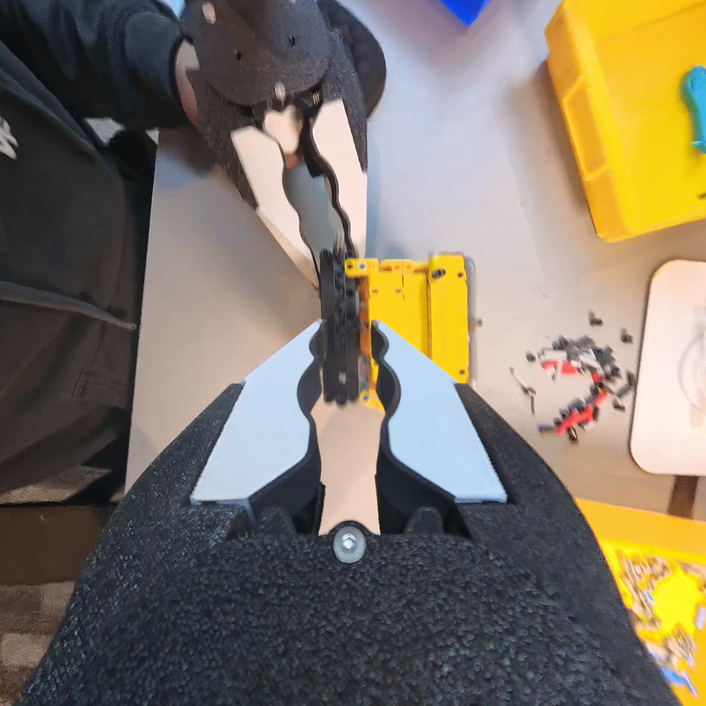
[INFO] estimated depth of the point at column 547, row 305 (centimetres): 31.0
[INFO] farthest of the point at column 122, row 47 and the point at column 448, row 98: point at column 448, row 98
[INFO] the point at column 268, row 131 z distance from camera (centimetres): 19.2
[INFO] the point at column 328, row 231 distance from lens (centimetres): 29.5
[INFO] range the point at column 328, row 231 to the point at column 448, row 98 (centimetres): 17.7
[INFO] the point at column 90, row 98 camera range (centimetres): 25.3
